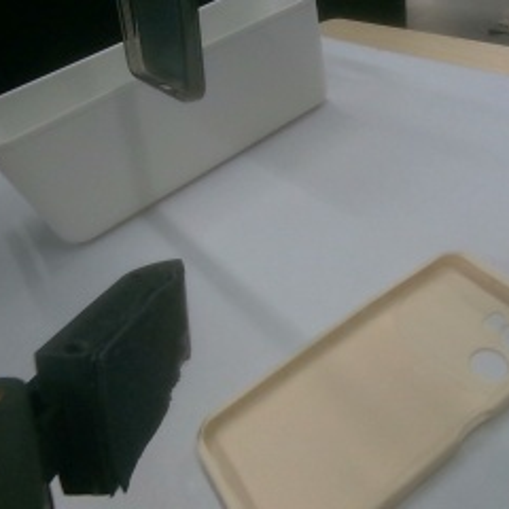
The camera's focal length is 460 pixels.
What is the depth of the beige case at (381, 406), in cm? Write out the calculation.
Physical span ≈ 8.0 cm
Opposite edges: (329, 333), (429, 471)
Apparent span = √((429 - 329)² + (471 - 333)²) = 170 px
Distance = focal length × physical span / apparent span = 460 × 8.0 / 170 = 21.6 cm
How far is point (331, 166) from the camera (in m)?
0.358
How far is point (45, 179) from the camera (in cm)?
30.5
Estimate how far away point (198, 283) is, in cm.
29.6
